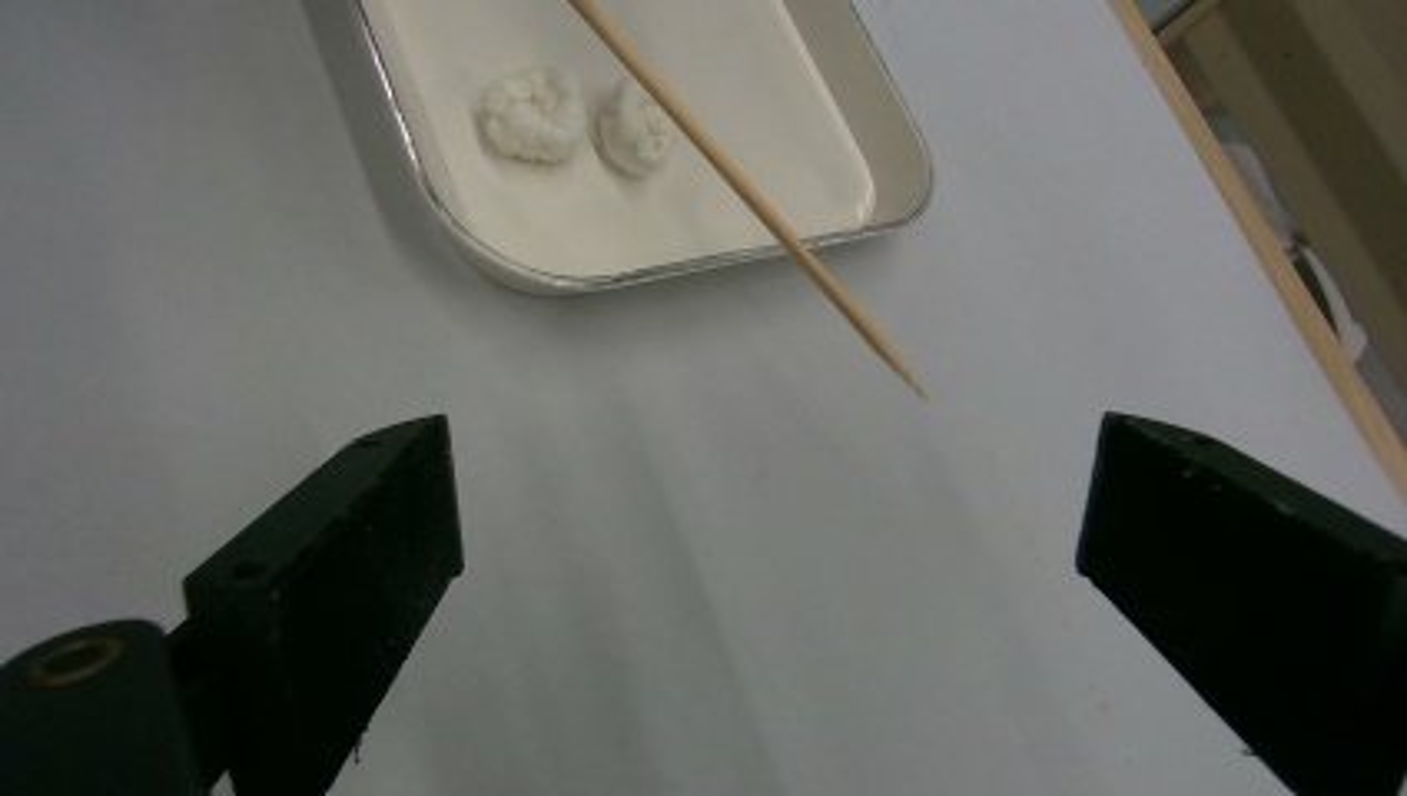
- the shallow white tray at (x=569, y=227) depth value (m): 0.169
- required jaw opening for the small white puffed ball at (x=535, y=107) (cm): 2.2
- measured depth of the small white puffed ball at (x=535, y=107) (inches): 6.5
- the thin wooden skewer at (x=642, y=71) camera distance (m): 0.176
